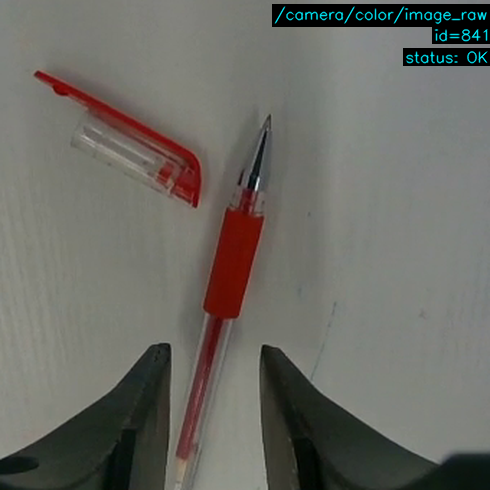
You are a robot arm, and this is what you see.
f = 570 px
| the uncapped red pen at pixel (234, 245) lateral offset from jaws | 0.5 centimeters to the right. |
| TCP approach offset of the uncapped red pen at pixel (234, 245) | 2.5 centimeters. |
